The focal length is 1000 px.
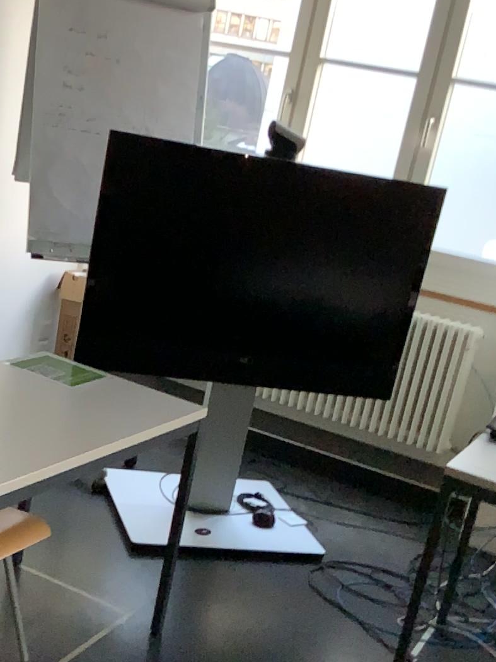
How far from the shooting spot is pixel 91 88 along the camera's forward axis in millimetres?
3810

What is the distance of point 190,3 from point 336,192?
975 mm

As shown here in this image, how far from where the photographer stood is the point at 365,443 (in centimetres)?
469

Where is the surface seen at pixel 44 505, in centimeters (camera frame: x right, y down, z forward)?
(-77, 65, 370)

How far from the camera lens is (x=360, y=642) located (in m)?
3.17

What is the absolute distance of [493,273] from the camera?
4.64 m

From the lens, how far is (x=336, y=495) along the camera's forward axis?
4.42 m

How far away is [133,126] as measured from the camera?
3.90 meters

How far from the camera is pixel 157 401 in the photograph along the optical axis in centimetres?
274

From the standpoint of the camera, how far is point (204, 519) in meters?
3.82

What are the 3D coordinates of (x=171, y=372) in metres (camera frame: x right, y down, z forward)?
(-0.28, 0.15, 3.70)

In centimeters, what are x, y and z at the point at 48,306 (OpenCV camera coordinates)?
(-91, -11, 456)

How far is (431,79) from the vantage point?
456 centimetres
